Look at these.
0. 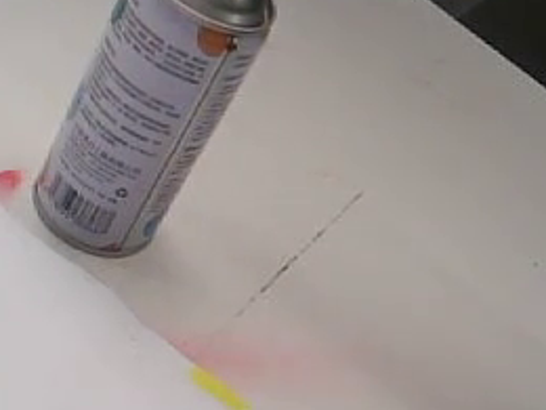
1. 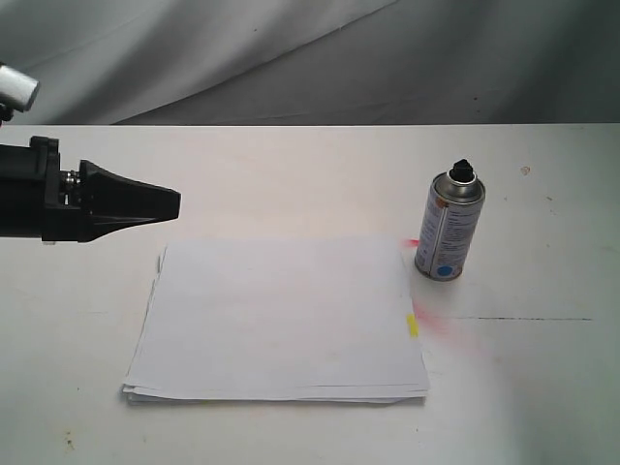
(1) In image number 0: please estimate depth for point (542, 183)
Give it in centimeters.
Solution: 72.0
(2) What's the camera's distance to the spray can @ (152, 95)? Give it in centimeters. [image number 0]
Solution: 40.5
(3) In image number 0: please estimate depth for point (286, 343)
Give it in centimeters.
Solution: 48.2
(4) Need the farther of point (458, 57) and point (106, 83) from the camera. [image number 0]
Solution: point (458, 57)
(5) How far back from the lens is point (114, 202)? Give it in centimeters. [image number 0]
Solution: 44.2
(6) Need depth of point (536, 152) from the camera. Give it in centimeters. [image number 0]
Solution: 74.9
